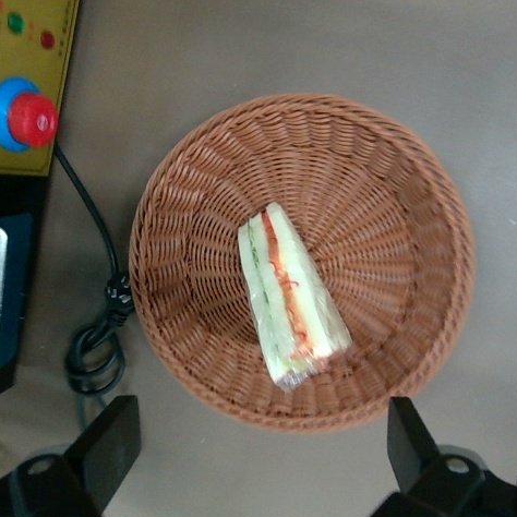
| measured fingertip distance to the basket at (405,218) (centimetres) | 26.7 |
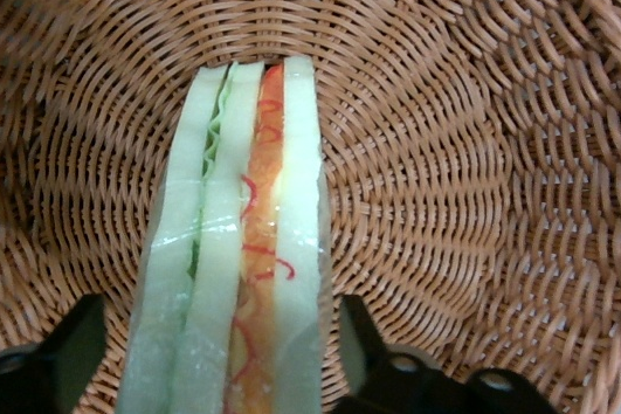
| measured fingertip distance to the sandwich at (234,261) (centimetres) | 4.3 |
